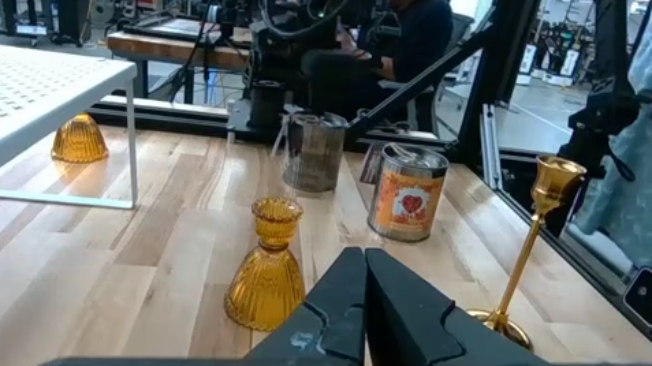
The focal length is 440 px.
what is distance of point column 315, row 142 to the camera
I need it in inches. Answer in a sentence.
The z-distance from the camera to point column 315, row 142 is 22.3 in.
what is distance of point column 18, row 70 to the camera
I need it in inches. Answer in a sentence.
The z-distance from the camera to point column 18, row 70 is 13.3 in.
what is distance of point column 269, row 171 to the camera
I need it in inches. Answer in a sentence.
The z-distance from the camera to point column 269, row 171 is 25.5 in.
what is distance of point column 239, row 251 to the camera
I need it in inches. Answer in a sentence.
The z-distance from the camera to point column 239, row 251 is 17.3 in.
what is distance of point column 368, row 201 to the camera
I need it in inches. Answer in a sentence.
The z-distance from the camera to point column 368, row 201 is 23.7 in.
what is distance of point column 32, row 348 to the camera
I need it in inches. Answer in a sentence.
The z-distance from the camera to point column 32, row 348 is 11.5 in.
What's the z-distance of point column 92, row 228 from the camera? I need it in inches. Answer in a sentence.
The range from the camera to point column 92, row 228 is 17.2 in.
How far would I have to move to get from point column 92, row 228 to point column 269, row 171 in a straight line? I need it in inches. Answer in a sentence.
Measured in 3D, the distance from point column 92, row 228 to point column 269, row 171 is 10.5 in.
